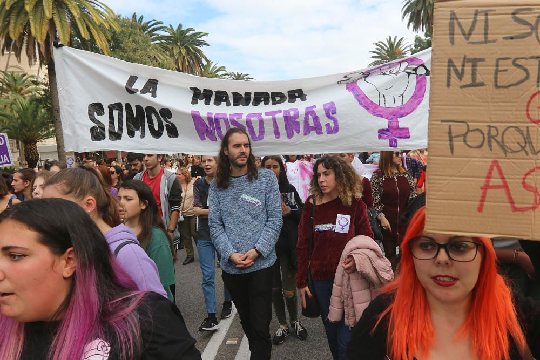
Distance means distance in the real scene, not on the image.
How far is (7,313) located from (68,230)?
0.31 m

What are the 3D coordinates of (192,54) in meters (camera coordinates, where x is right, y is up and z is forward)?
(-6.80, 11.04, 35.91)

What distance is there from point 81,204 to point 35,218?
0.97m

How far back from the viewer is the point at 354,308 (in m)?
2.80

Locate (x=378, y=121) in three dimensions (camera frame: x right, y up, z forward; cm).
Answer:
(96, 52, 362)

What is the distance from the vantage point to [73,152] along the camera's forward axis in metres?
3.72

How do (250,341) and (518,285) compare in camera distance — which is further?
(250,341)

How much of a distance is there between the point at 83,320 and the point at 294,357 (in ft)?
8.92

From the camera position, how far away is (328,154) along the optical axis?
3725 millimetres

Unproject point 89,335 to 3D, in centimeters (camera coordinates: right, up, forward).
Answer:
(-61, -53, 138)

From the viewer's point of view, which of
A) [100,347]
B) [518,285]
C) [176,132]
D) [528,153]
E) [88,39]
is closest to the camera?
[528,153]

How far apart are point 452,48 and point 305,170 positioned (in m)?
6.14

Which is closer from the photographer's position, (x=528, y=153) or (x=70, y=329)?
(x=528, y=153)

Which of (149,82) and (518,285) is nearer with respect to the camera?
(518,285)

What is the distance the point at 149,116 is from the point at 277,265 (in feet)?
6.36

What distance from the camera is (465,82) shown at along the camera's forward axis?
1139mm

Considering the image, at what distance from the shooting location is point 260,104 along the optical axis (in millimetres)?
3914

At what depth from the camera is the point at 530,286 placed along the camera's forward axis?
7.34 ft

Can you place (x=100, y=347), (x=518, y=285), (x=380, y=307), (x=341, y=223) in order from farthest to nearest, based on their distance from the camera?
1. (x=341, y=223)
2. (x=518, y=285)
3. (x=380, y=307)
4. (x=100, y=347)

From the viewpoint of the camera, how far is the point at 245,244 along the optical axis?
316cm

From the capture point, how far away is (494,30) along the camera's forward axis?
3.76ft

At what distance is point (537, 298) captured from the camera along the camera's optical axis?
2.12 metres

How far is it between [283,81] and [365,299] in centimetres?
215
